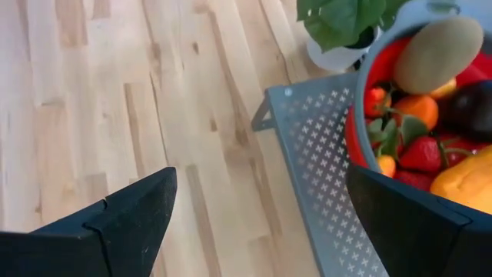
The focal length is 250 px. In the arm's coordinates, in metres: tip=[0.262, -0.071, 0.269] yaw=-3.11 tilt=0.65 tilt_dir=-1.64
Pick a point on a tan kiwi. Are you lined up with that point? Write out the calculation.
Tan kiwi: pixel (440, 53)
Where the gripper would land if it went straight down: (237, 203)
Offset right in the picture ≈ 0.157 m
Offset up in the picture ≈ 0.112 m
Picture right, in the arm's axes = (cos(yaw), sin(yaw)) = (cos(-3.11), sin(-3.11)) = (-1.000, -0.032)
Picture up, in the arm's axes = (-sin(yaw), cos(yaw)) = (0.032, -1.000)
Move = offset right × picture right + offset up × picture up = 0.157 × (-1.000, -0.032) + 0.112 × (0.032, -1.000) = (-0.153, -0.117) m
Target = tip + move = (0.262, -0.071) + (-0.153, -0.117) = (0.109, -0.188) m
Distance to move = √((-0.153)² + (-0.117)²) = 0.193 m
Lined up (within 0.02 m)? 0.193 ≥ 0.02, so no
